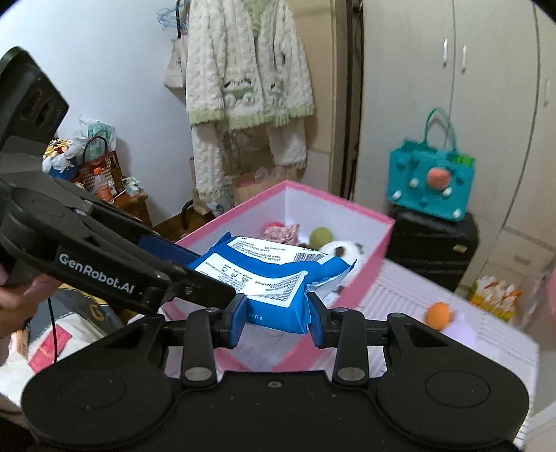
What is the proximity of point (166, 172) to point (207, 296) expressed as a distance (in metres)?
1.503

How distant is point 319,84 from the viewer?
1.029 m

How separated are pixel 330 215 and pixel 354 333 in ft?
1.162

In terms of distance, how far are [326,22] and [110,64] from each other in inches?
41.72

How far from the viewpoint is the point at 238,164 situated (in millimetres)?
1538

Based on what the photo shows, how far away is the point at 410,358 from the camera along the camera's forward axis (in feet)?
0.190

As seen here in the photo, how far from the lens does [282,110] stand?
1009mm

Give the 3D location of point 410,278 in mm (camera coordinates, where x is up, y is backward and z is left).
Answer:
(-64, -403, -238)

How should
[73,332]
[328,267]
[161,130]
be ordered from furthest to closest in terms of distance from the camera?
[161,130] > [73,332] > [328,267]

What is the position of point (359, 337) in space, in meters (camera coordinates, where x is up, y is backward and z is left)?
(-0.030, -0.075, -0.027)

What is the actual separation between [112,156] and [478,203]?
5.393 feet

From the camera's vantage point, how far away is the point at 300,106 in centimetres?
98.9

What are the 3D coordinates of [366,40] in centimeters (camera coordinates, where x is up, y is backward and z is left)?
(76.0, -71.1, -34.8)

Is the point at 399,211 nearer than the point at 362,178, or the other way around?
the point at 399,211

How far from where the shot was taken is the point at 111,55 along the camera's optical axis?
0.849 metres

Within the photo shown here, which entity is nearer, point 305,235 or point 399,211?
point 305,235

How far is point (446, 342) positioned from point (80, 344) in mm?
804

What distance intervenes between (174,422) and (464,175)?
0.896m

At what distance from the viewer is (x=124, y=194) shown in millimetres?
1009

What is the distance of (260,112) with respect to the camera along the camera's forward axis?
35.64 inches

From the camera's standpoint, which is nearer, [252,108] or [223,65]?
[223,65]

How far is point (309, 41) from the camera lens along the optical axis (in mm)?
914

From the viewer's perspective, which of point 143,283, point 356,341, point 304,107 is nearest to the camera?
point 356,341
